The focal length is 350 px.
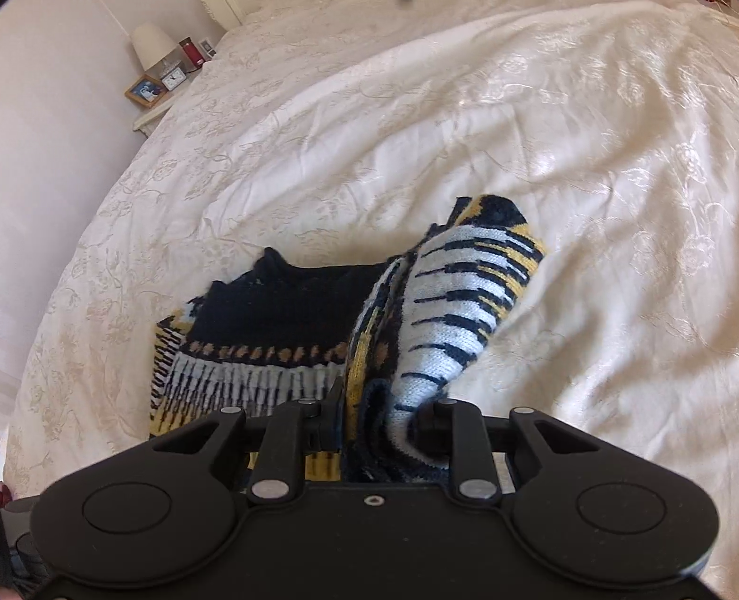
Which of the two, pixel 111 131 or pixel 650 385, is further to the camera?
pixel 111 131

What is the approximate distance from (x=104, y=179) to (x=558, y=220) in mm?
1718

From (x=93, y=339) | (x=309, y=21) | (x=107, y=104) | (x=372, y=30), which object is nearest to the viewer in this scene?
(x=93, y=339)

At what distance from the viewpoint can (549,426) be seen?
0.078 m

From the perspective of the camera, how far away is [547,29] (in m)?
0.408

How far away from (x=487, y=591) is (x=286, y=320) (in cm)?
27.6

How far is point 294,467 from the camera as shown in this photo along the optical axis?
6.4cm

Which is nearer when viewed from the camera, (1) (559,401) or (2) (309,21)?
(1) (559,401)

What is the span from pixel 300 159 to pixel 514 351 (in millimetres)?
334

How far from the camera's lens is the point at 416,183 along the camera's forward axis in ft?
1.079

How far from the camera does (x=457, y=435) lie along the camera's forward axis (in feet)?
0.252

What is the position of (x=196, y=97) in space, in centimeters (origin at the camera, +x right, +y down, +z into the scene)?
(-46.6, -54.3, 74.8)

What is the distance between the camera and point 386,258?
1.002ft

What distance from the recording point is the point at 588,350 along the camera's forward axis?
0.202m

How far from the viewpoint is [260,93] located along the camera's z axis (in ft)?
2.002

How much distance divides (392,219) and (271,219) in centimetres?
13.3

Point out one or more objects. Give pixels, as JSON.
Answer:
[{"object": "sleeve", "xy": [462, 312]}]

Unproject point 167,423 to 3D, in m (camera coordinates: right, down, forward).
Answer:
(-0.194, 0.117, 0.283)
